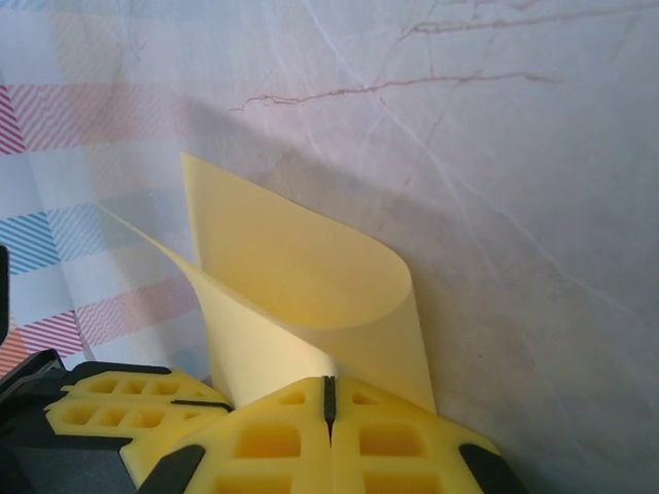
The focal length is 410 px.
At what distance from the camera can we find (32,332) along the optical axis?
0.63 m

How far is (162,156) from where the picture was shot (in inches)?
5.52

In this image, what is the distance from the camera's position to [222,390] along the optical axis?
0.522 feet

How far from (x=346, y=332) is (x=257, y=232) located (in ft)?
0.12

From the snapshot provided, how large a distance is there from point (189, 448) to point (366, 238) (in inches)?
1.75

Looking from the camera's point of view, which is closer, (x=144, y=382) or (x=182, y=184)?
(x=182, y=184)

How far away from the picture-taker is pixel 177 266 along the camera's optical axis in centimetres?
16.0

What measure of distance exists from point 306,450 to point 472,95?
0.06 m

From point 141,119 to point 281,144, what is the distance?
0.291 ft

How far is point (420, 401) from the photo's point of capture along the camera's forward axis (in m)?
0.07

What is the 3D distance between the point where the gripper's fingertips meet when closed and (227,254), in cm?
5.3

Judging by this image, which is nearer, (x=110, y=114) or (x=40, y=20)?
(x=110, y=114)

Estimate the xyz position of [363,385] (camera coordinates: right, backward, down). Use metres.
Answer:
(0.008, -0.084, 0.029)

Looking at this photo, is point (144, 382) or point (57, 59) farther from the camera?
point (57, 59)

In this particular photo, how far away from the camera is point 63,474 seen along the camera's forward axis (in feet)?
0.42

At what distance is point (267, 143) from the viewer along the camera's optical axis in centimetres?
8.8

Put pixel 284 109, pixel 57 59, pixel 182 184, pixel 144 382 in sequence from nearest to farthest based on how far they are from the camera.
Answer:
pixel 284 109 < pixel 182 184 < pixel 144 382 < pixel 57 59

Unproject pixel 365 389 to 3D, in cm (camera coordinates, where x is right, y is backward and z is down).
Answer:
(0.8, -8.2, 2.9)

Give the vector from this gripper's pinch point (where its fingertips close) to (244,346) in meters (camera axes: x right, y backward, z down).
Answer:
(-0.027, -0.036, -0.004)

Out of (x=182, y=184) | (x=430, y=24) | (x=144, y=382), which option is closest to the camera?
(x=430, y=24)

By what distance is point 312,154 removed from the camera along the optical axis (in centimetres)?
7.8

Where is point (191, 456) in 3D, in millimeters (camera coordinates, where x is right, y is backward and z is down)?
(-20, -61, 31)

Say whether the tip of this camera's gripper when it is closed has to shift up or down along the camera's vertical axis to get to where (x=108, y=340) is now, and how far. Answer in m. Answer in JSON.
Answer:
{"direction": "down", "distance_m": 0.055}

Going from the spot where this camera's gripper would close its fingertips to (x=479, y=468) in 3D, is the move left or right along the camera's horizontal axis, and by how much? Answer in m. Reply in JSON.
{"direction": "right", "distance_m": 0.020}

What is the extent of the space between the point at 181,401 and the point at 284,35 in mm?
136

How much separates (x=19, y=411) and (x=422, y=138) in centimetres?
17.0

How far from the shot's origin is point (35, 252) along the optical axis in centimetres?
59.1
